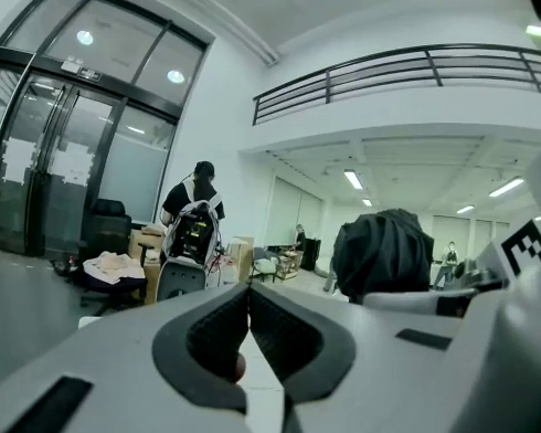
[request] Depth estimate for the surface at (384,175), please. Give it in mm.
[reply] 3284 mm
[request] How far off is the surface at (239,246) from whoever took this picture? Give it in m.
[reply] 2.464 m
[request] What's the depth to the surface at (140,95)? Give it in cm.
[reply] 163.0 cm
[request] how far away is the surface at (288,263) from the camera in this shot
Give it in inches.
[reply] 161.2 in
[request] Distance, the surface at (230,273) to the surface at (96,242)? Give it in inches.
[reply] 62.7 in
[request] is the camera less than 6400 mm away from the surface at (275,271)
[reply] yes
